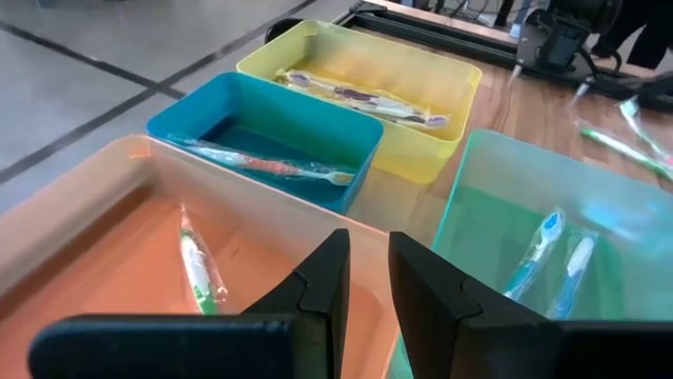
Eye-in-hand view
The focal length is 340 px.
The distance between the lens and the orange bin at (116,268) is 0.27 m.
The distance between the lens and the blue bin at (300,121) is 0.37 m.
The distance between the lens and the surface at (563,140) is 0.47 m.
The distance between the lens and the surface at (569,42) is 0.55 m.
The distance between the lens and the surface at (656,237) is 0.31 m.
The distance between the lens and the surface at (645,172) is 0.44 m.
